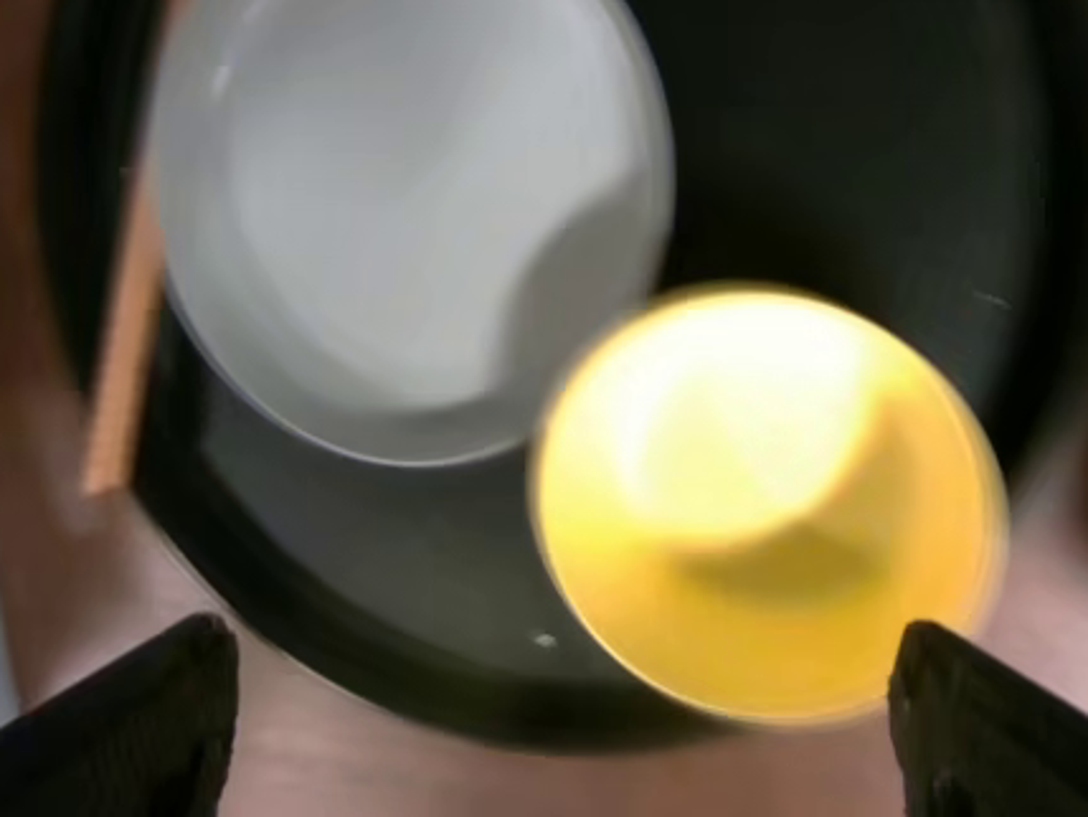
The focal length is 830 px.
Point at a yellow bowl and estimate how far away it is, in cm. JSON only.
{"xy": [772, 488], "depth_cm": 26.2}
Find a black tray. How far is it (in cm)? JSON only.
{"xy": [873, 44], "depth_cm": 23.2}
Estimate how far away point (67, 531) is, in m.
0.376
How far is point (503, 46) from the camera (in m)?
0.262
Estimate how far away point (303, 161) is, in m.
0.293
